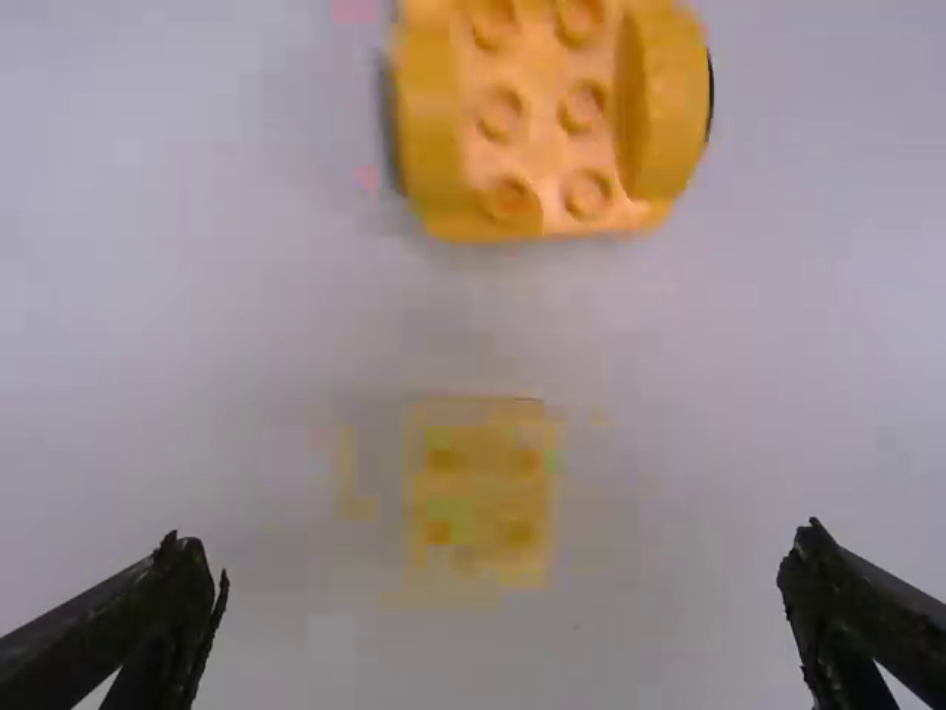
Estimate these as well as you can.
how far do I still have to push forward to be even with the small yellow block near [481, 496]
28 millimetres

